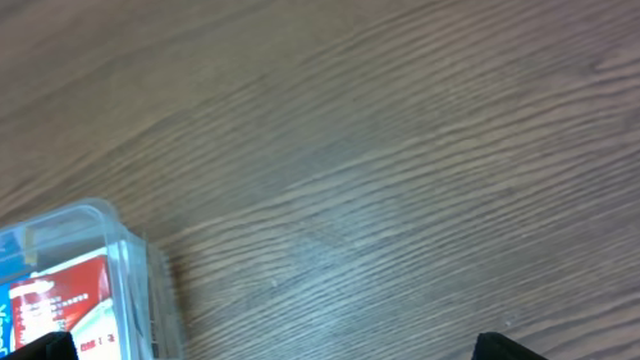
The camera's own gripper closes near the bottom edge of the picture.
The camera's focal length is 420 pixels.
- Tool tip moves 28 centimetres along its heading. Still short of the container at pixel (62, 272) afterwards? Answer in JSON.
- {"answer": false}
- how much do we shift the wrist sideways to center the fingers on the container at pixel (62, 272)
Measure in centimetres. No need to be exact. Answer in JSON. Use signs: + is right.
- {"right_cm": -15}
